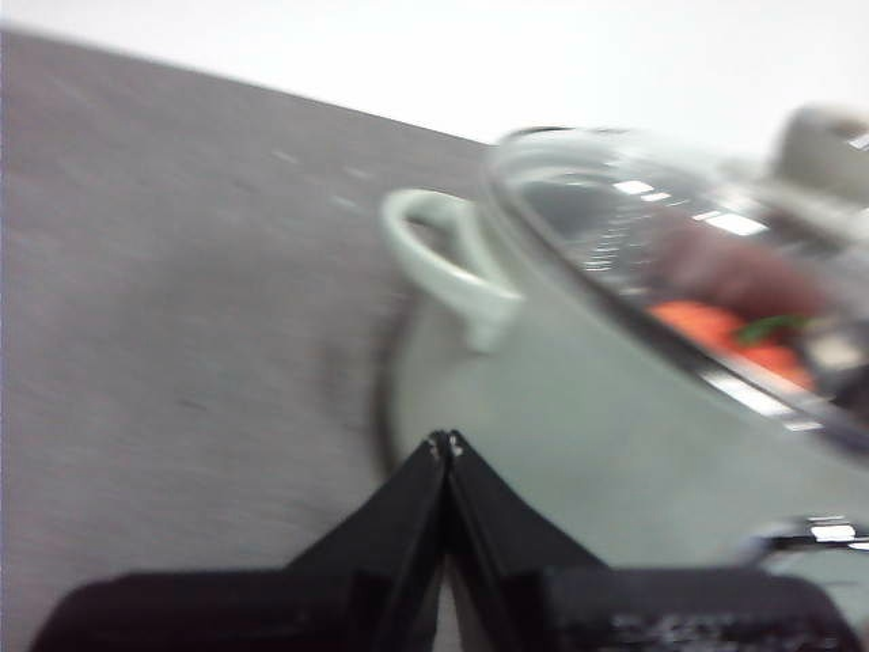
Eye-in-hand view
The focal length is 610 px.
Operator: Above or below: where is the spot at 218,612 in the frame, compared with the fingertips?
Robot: below
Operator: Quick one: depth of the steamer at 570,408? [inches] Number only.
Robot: 7.4
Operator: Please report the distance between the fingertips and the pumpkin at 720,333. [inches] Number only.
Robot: 7.6
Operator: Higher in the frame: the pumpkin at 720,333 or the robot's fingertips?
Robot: the pumpkin at 720,333
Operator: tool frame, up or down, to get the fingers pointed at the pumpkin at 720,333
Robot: down
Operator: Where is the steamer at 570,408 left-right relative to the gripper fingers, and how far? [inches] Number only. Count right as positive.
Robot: 1.5
